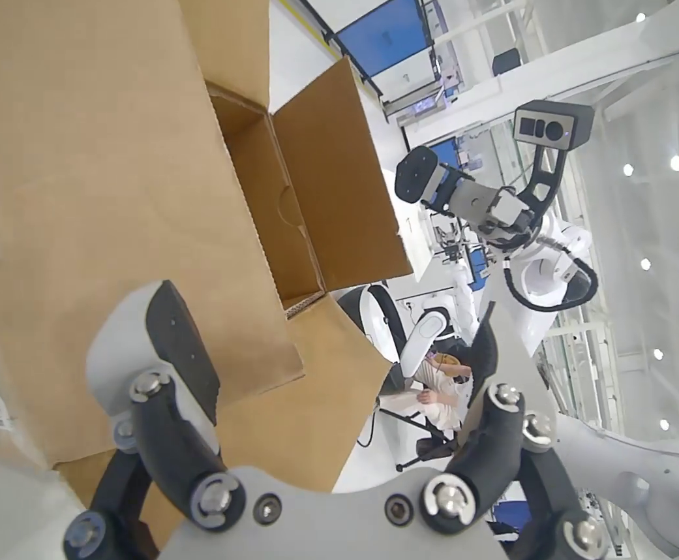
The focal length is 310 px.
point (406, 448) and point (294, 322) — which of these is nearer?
point (294, 322)

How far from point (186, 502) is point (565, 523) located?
0.262 ft

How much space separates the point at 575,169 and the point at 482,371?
21.887 feet

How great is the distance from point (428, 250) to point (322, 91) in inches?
73.83

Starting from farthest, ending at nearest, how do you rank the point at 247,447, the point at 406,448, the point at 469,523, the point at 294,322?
the point at 406,448 → the point at 294,322 → the point at 247,447 → the point at 469,523

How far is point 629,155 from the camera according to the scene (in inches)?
184.74

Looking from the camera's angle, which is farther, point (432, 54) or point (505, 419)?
point (432, 54)

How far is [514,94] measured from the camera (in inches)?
178.27

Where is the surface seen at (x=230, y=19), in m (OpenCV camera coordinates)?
(-0.106, -0.253, 0.296)

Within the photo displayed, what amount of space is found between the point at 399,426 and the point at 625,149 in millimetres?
5651

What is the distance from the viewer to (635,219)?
4.759m

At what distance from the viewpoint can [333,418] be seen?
0.258m

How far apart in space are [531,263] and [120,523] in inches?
17.07

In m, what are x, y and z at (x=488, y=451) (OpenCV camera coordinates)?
(0.034, 0.039, 0.068)

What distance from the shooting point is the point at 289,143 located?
14.45 inches

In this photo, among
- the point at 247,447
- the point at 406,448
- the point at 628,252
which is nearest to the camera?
the point at 247,447

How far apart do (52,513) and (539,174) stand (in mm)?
555

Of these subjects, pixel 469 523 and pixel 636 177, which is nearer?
pixel 469 523

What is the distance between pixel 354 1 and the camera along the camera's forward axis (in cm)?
300.7

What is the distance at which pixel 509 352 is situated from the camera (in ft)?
0.316

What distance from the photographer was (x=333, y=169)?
345mm

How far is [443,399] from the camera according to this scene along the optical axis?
6.774 ft

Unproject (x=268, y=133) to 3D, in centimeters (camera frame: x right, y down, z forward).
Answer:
(-8.3, -17.2, 36.5)
